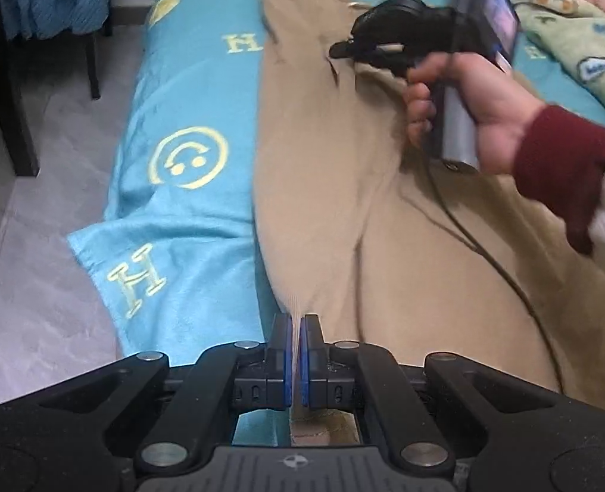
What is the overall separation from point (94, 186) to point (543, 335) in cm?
80.2

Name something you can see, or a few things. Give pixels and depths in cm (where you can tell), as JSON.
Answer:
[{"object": "tan garment", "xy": [352, 191], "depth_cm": 34.3}, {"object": "black cable", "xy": [527, 302]}, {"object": "dark table leg", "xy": [1, 54], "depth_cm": 56.9}, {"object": "turquoise blanket", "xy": [186, 90], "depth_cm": 42.4}]

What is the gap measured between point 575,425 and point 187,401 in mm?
71

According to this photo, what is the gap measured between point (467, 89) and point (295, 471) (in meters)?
0.316

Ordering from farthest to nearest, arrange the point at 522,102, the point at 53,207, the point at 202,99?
the point at 53,207
the point at 202,99
the point at 522,102

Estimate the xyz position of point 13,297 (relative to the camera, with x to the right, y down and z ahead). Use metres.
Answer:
(-0.492, 0.095, 0.639)

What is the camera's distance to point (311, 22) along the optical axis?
49.5 cm

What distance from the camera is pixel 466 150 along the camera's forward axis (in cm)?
31.1

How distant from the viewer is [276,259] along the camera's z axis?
287 mm

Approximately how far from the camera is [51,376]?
1.918ft

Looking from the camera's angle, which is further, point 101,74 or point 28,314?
point 101,74

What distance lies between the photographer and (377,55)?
15.05 inches

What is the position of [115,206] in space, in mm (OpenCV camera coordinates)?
(-170, -35, 377)

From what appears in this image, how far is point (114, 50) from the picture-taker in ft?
3.590

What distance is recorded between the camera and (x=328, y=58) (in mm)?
448

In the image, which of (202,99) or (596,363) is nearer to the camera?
(596,363)

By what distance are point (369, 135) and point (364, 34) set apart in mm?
92

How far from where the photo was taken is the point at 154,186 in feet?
1.120
